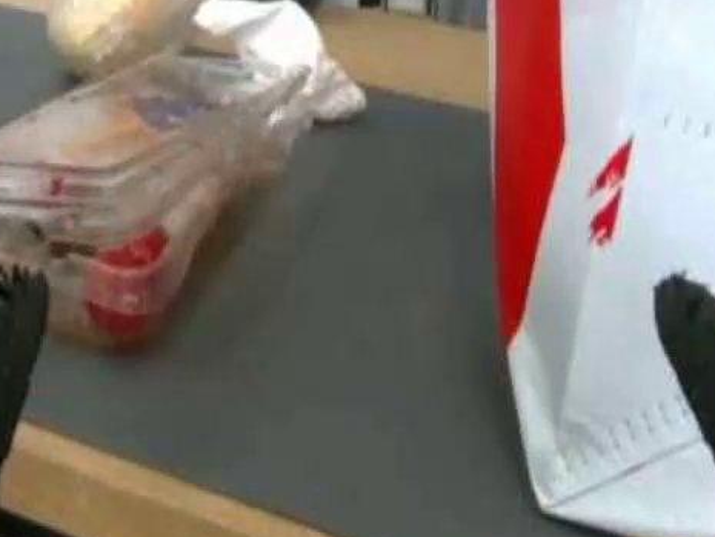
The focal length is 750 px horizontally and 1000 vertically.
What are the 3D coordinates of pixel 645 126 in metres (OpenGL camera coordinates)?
(0.077, 0.028, -0.207)

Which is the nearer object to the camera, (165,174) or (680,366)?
(680,366)

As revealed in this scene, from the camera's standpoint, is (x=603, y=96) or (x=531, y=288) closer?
(x=603, y=96)

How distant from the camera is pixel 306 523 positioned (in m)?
0.22

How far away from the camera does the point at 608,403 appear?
22.4 centimetres

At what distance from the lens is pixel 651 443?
219 millimetres

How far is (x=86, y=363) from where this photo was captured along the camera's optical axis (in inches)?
10.30

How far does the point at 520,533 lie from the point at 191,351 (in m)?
0.13

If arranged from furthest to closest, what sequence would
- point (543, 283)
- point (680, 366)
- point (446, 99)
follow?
point (446, 99), point (543, 283), point (680, 366)

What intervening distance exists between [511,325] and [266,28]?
0.27 m

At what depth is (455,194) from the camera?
0.43 meters

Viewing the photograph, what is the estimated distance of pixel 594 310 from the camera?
222 mm

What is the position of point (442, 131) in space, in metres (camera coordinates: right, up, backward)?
(0.057, 0.069, -0.517)

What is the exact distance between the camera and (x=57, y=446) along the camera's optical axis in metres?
0.23

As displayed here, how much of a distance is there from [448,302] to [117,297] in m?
0.15

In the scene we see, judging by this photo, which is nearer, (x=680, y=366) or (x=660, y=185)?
(x=680, y=366)

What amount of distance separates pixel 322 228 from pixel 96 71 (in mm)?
199

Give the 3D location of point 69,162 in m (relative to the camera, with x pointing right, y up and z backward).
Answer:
(-0.111, 0.031, -0.281)

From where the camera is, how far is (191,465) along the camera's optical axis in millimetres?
231

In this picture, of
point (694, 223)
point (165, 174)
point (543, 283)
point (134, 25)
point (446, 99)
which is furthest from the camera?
point (446, 99)

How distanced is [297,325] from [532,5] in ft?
0.42

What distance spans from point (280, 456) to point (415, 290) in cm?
11.6

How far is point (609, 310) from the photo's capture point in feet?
0.72
